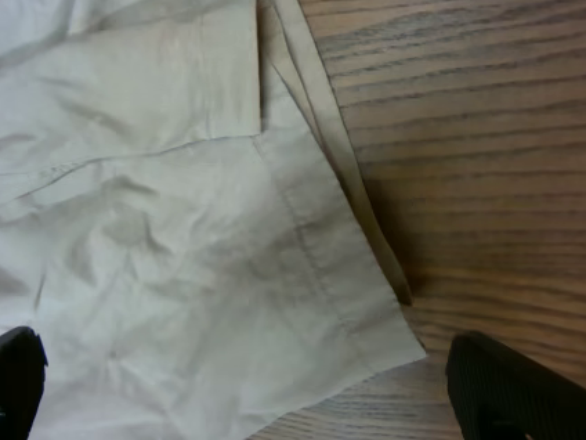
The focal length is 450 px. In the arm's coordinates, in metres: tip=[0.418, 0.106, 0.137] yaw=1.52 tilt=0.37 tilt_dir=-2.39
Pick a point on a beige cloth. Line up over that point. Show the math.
Beige cloth: at (75, 186)
Spot straight below the gripper: (319, 215)
Offset right in the image ≈ -0.143 m
Offset up in the image ≈ 0.007 m
Image right, in the arm's axes = (cos(yaw), sin(yaw)) = (cos(1.52), sin(1.52)) = (0.051, 0.999)
Image up, in the arm's axes = (-sin(yaw), cos(yaw)) = (-0.999, 0.051)
Move = offset right * image right + offset up * image up = -0.143 * (0.051, 0.999) + 0.007 * (-0.999, 0.051) = (-0.014, -0.142) m
Goal = tip + move = (0.418, 0.106) + (-0.014, -0.142) = (0.404, -0.036) m
Distance to move = sqrt((-0.014)^2 + (-0.142)^2) = 0.143 m
Lined up to begin with (within 0.02 m)? 0.143 >= 0.02, so no
